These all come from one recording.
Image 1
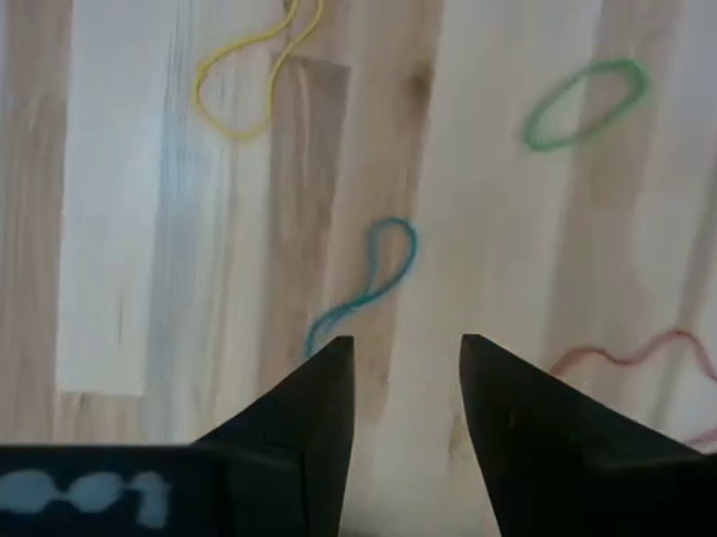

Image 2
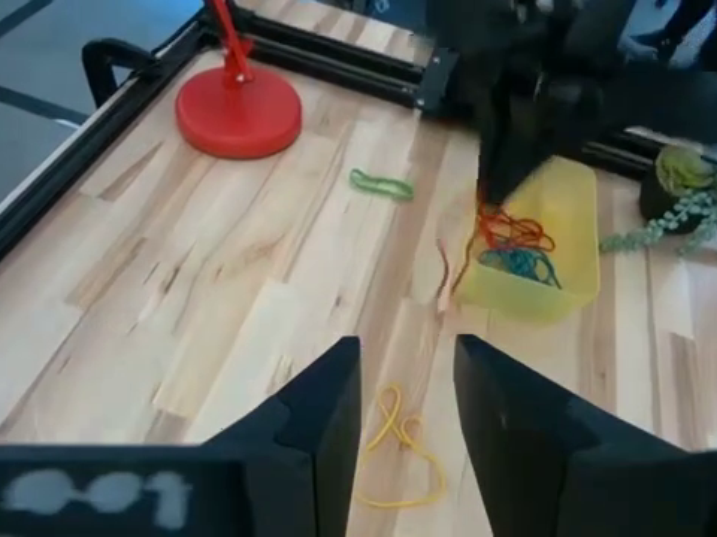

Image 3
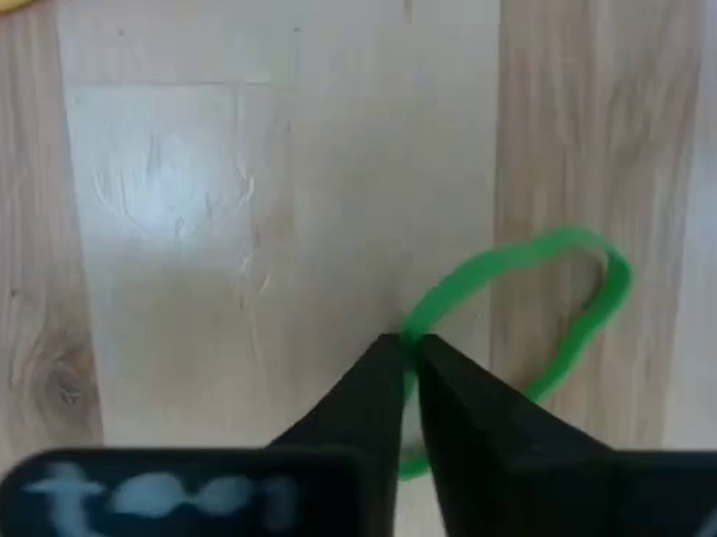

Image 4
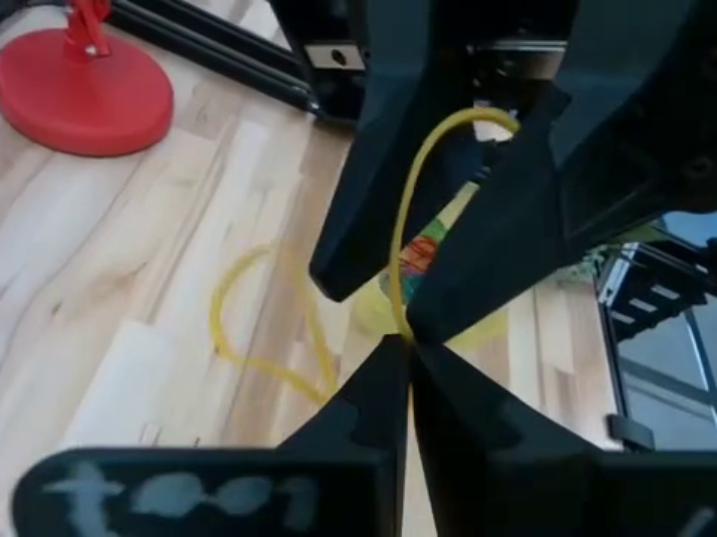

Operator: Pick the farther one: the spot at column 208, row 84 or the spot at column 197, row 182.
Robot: the spot at column 208, row 84
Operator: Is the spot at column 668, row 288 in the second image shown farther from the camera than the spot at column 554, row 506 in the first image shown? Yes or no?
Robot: yes
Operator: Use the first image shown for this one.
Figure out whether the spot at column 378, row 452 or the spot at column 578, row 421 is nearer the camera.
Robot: the spot at column 578, row 421
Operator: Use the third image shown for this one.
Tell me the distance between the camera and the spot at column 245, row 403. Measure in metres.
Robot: 0.102 m
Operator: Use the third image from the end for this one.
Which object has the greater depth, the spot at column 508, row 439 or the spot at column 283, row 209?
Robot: the spot at column 283, row 209
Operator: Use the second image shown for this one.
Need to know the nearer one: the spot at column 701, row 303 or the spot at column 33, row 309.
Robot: the spot at column 33, row 309
